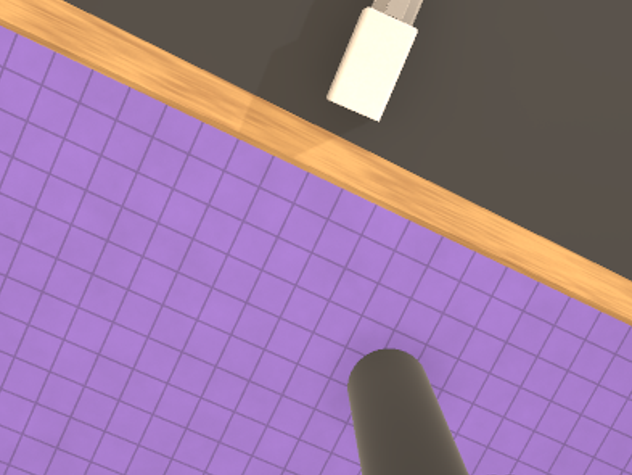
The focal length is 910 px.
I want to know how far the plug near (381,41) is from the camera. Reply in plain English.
The plug near (381,41) lies at roughly 24.5 centimeters from the camera.
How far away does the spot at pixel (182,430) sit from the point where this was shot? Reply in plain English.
The camera is separated from the spot at pixel (182,430) by 100.7 centimeters.
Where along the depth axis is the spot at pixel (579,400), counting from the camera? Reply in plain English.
The spot at pixel (579,400) lies at roughly 101.4 centimeters from the camera.
